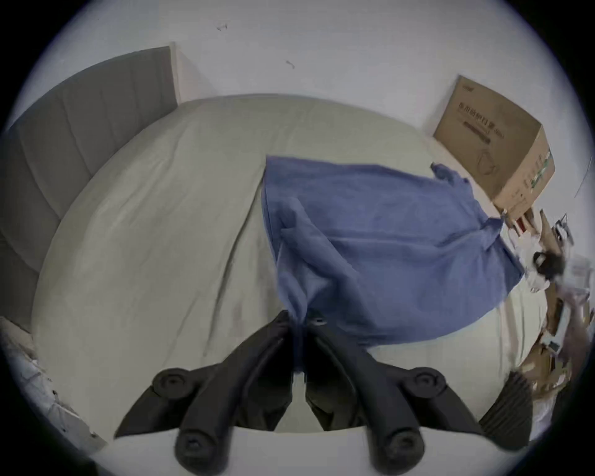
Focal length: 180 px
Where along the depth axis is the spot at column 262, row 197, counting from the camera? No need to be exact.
9 in

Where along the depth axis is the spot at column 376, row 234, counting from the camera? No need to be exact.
8 in

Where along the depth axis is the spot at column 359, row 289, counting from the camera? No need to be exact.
6 in

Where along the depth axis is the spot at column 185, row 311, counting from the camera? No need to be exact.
6 in

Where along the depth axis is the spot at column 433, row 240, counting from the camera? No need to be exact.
9 in

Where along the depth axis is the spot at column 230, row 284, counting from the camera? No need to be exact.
7 in

